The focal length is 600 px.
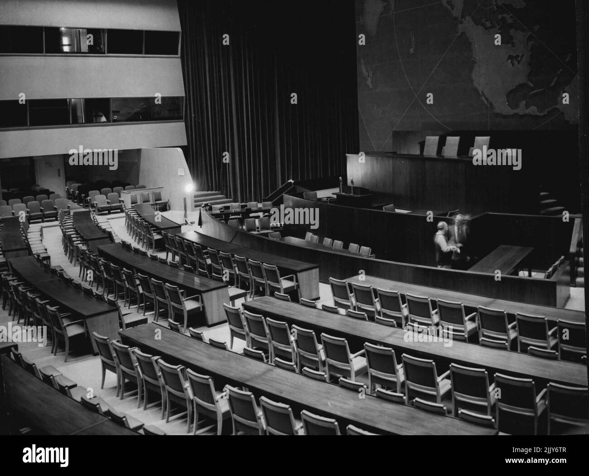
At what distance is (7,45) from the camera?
18531 millimetres

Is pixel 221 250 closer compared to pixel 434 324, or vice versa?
pixel 434 324

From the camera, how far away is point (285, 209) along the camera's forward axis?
1470 centimetres

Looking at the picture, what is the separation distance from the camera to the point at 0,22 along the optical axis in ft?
59.8

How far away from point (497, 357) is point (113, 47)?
1833cm

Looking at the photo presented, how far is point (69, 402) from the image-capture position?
5.37 m

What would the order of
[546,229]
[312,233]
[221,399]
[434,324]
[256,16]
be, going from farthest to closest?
1. [256,16]
2. [312,233]
3. [546,229]
4. [434,324]
5. [221,399]

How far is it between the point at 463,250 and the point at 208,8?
1364 cm

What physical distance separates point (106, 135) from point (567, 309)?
17.1m

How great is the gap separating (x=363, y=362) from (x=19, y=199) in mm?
14952

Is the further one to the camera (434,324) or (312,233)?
(312,233)

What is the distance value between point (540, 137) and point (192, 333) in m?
9.33

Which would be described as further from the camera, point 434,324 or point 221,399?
point 434,324

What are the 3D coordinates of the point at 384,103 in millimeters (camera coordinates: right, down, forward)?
(2712, -4044, 17922)

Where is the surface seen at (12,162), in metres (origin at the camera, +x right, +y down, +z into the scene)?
(-10.16, -2.72, 21.52)

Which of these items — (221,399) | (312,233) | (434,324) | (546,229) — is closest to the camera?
(221,399)

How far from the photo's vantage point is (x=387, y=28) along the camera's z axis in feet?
56.9

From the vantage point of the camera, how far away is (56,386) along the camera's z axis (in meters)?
5.86

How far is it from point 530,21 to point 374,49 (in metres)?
5.19

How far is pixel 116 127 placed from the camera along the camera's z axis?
68.3 feet

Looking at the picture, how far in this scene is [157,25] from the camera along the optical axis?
21.0m

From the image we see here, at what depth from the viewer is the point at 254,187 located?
20.9 meters

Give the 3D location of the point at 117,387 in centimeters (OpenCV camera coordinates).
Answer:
(-205, 173, 691)
